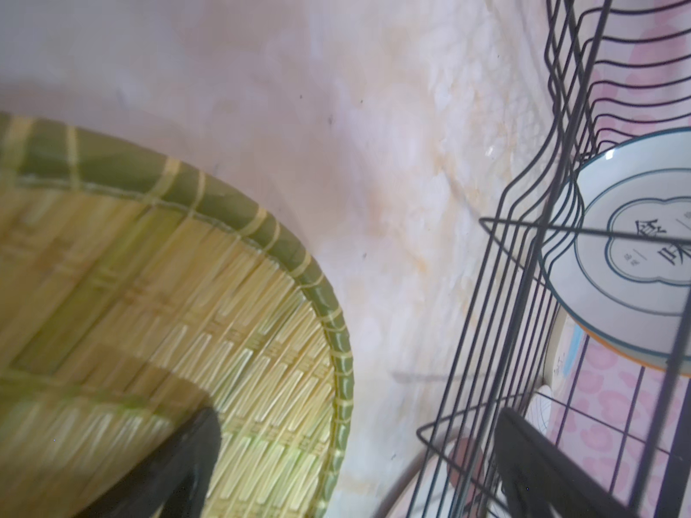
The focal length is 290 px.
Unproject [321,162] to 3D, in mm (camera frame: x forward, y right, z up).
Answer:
(119, -10, 37)

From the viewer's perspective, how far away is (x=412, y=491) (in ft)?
0.731

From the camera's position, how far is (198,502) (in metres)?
0.084

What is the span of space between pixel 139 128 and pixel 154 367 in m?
0.063

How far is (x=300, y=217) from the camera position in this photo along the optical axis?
118 millimetres

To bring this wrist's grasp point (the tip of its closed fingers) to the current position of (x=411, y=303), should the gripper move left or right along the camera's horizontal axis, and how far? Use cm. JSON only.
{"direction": "right", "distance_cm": 4.0}

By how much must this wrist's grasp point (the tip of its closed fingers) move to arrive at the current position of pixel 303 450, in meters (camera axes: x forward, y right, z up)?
(0.024, -0.019, -0.022)

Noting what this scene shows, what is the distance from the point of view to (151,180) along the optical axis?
0.068 metres

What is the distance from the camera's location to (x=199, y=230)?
8.1cm

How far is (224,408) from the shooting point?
0.321 feet

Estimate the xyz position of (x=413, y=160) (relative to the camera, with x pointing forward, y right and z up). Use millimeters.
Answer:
(157, 37, 50)

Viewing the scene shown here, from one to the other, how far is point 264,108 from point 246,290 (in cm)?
5.9

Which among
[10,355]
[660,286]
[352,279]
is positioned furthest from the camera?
[660,286]

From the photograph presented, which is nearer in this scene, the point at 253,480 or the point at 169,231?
the point at 169,231

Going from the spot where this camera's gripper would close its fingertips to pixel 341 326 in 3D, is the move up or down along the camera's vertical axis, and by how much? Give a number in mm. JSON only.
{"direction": "up", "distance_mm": 26}

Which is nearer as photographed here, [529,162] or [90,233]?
[90,233]

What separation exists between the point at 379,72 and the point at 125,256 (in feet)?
0.392

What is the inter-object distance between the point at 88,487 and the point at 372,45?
0.171 meters

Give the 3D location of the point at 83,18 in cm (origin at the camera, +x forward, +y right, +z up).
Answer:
(7.0, -6.2, 5.3)

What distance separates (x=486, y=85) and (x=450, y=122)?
0.049 meters

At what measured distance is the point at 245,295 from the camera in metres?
0.094

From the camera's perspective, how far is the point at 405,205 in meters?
0.160

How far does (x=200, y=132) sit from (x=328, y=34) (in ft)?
0.203

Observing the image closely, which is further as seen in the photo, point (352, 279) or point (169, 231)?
point (352, 279)

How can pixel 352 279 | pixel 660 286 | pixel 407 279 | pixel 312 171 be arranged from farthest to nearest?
pixel 660 286 → pixel 407 279 → pixel 352 279 → pixel 312 171

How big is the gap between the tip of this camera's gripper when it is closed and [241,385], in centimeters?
3.9

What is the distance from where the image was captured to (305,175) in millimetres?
115
